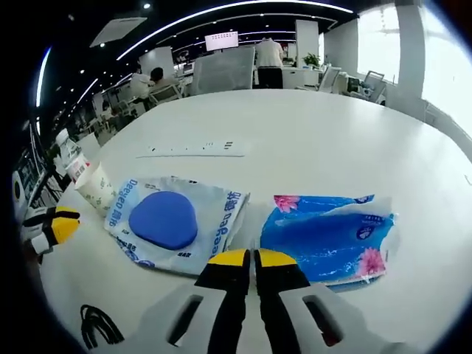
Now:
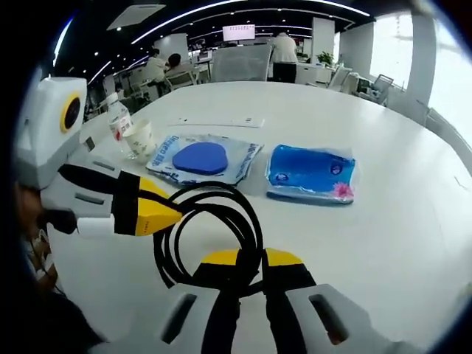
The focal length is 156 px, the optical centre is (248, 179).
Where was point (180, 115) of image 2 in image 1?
[150, 142]
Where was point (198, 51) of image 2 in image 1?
[184, 64]
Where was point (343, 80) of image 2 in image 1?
[333, 80]
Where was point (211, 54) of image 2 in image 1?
[194, 66]
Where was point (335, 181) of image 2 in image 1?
[362, 250]
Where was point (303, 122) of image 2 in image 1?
[303, 140]
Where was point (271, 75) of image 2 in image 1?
[256, 82]
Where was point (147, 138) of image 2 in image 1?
[100, 188]
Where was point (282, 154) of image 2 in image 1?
[281, 227]
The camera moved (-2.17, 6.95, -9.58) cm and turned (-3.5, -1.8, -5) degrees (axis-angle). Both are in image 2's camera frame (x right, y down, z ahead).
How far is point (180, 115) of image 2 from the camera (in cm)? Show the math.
In image 1: (150, 142)
Lens distortion: too large to triangulate
Estimated depth ≈ 47.8 cm
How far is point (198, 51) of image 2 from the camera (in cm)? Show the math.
In image 1: (184, 64)
Lens distortion: too large to triangulate
Estimated depth ≈ 258.8 cm
